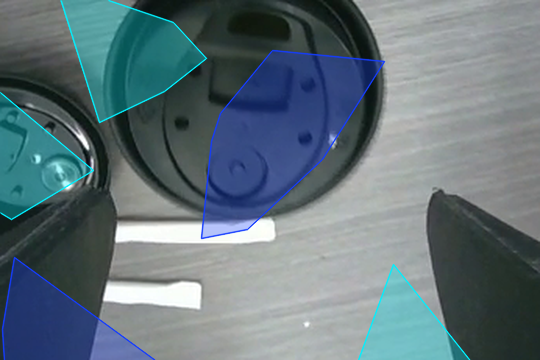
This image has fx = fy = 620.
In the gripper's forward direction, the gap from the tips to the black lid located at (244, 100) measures 4 centimetres.
